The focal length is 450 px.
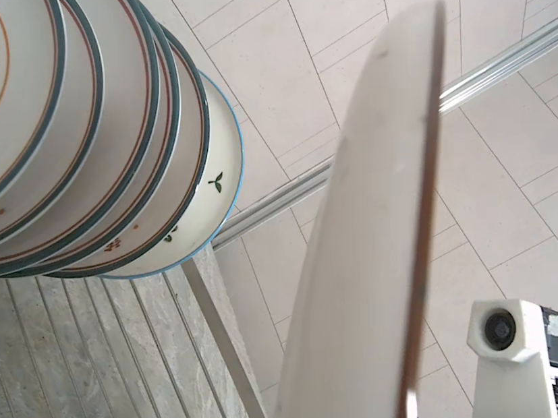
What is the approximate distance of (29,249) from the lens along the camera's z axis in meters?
0.244

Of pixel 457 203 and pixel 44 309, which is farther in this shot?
pixel 457 203

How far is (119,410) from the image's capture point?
40.3 centimetres

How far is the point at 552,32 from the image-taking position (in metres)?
0.878

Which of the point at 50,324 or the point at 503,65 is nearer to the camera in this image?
the point at 50,324

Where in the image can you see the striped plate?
(355, 299)

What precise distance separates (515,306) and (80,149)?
24.6 cm

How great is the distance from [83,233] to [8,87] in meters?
0.075

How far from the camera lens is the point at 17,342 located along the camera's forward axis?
13.37 inches

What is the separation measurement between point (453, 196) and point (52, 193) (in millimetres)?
755

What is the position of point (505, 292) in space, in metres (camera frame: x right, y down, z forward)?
(0.380, 0.135, 0.748)

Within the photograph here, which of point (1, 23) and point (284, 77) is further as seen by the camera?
point (284, 77)

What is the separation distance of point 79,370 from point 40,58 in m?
0.259

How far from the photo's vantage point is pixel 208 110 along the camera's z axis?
341 millimetres

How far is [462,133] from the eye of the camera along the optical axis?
88.9 centimetres

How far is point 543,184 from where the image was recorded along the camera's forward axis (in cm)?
79.9

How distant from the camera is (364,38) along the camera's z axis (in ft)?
2.446

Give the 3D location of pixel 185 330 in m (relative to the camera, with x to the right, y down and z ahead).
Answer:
(-0.126, 0.157, 0.605)
